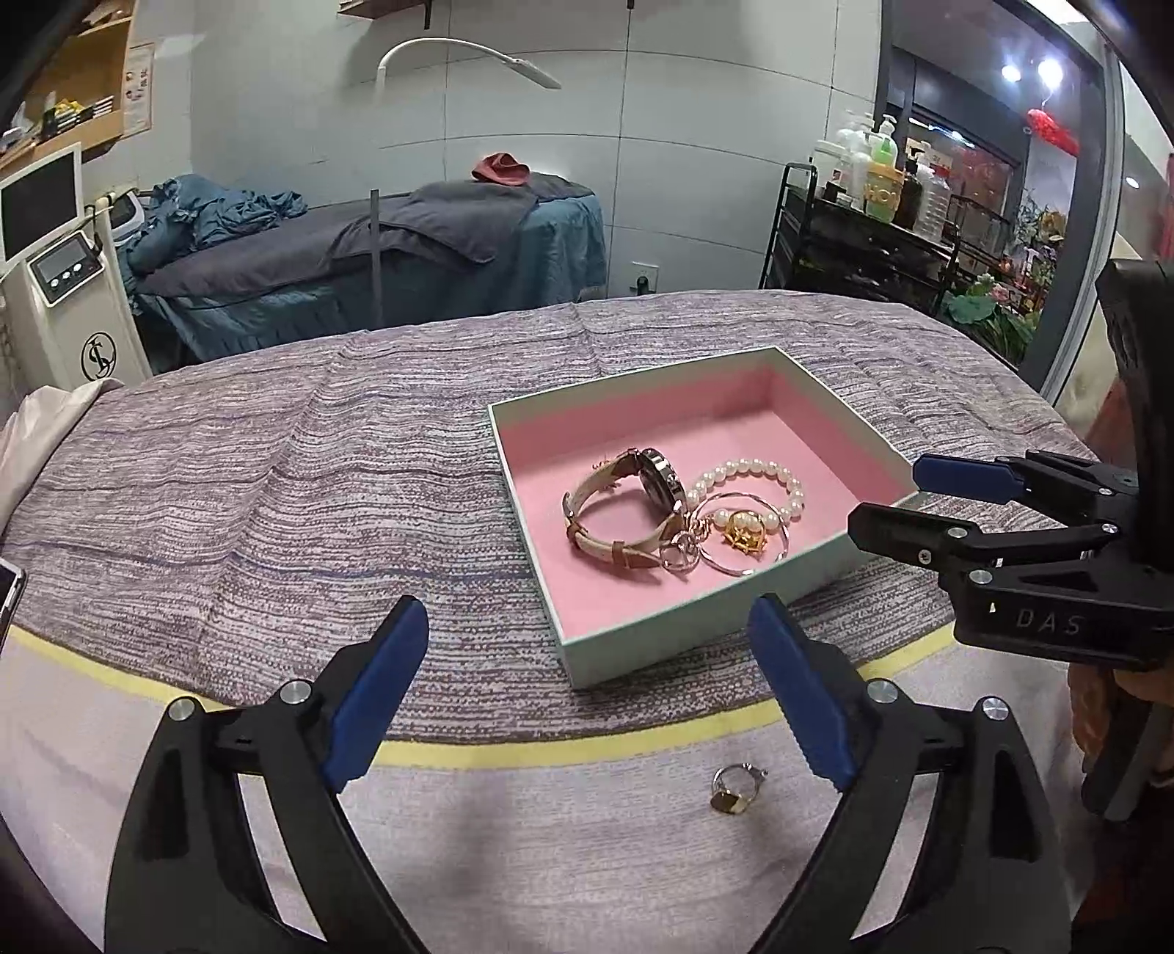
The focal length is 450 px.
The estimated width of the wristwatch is 6 cm.
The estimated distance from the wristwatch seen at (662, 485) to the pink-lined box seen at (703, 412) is 10 cm.
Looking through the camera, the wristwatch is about 22 cm away.
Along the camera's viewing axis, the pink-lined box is 29 cm out.
